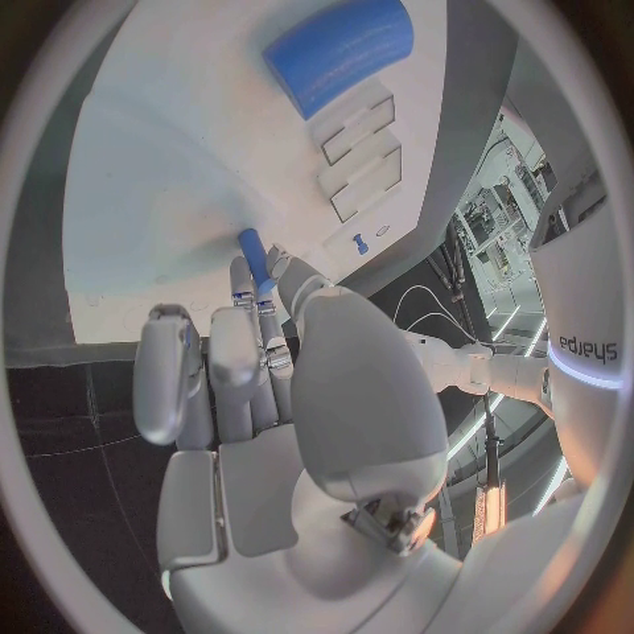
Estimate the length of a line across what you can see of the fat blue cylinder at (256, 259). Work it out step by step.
Physical size ≈ 4.3 cm
Edge pixels: (246, 230), (268, 290)
Size in pixels = √((268 - 246)² + (290 - 230)²) = 64 px
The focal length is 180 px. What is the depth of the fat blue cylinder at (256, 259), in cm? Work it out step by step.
Distance from the camera = focal length · physical size / size in pixels = 180 · 4.3 / 64 = 12.1 cm
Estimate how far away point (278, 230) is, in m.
0.156
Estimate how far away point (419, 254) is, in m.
0.511
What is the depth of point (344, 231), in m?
0.203
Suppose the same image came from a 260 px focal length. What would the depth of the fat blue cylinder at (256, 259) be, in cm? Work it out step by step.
Distance from the camera = focal length · physical size / size in pixels = 260 · 4.3 / 64 = 17.5 cm
